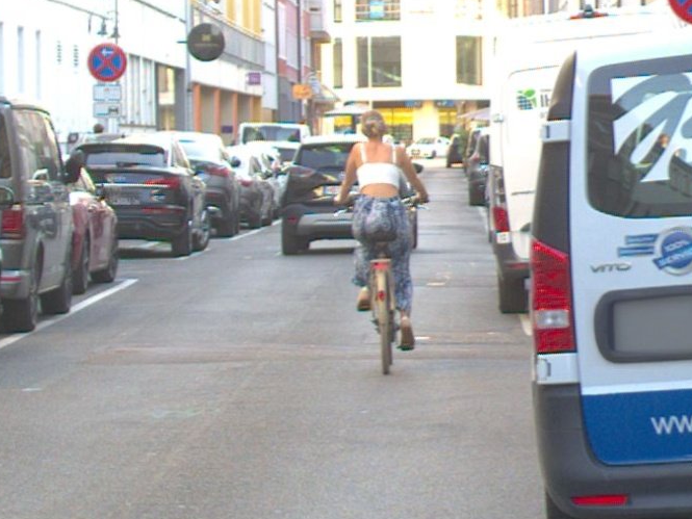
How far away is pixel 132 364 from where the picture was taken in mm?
25079

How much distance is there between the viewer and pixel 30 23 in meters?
57.5

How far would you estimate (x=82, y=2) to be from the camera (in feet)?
211

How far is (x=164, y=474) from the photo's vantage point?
16432 millimetres

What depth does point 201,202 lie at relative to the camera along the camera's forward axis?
46.9 metres

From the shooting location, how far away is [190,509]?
48.8ft

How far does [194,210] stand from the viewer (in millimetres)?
47038
